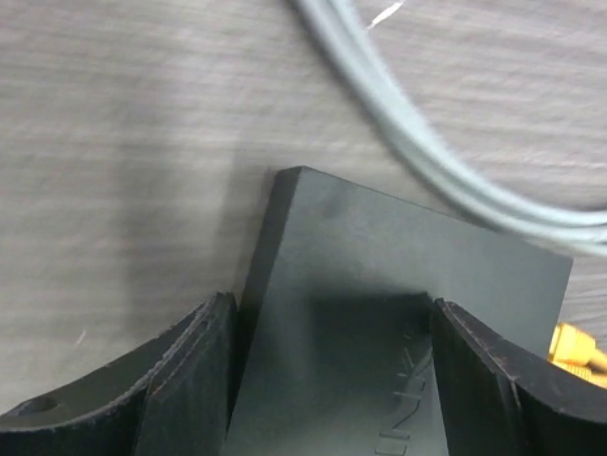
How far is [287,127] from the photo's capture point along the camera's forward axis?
0.157 m

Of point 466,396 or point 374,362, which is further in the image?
point 374,362

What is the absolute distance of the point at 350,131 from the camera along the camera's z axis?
0.536ft

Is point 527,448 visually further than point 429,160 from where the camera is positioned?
No

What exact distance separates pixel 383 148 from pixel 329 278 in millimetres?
53

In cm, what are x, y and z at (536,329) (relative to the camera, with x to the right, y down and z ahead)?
(7.7, 3.3, 16.1)

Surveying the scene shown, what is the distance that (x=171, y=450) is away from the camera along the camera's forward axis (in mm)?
92

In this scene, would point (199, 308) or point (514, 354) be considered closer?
point (514, 354)

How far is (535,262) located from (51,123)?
14.4 centimetres

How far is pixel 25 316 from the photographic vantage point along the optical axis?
138 millimetres

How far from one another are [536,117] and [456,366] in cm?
11.3

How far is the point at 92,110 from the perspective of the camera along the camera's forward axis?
0.140 meters

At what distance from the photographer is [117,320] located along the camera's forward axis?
14.5 centimetres

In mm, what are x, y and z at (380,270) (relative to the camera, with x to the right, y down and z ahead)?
(22, 12, 142)

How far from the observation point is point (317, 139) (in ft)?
0.526

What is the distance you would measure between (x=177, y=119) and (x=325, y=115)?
4.4 cm

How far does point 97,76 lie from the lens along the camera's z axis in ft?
0.460

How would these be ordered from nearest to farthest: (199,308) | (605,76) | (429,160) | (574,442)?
(574,442), (199,308), (429,160), (605,76)

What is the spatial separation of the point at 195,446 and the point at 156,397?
2.7 centimetres

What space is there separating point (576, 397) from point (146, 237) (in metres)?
0.114

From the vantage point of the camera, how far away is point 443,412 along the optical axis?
0.441 feet

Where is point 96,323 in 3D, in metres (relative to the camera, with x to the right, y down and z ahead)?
(-0.056, 0.026, 0.144)

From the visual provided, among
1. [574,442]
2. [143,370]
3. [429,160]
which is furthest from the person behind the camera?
[429,160]
